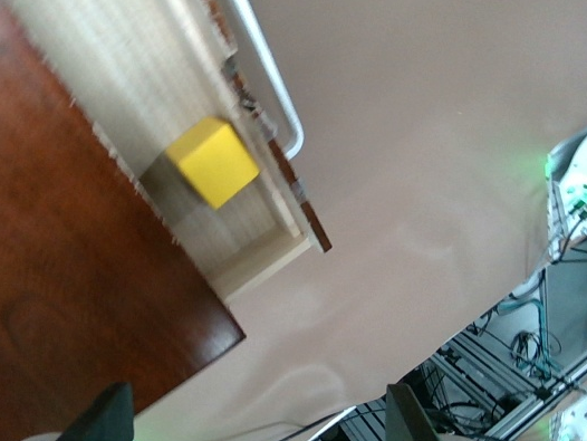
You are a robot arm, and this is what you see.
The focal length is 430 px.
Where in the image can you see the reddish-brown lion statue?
No reddish-brown lion statue in view, so I can't say.
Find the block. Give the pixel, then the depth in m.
(211, 162), 0.34 m
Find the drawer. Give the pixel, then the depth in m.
(122, 50), 0.38 m
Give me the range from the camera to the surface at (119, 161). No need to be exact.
0.27 m.
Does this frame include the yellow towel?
No.
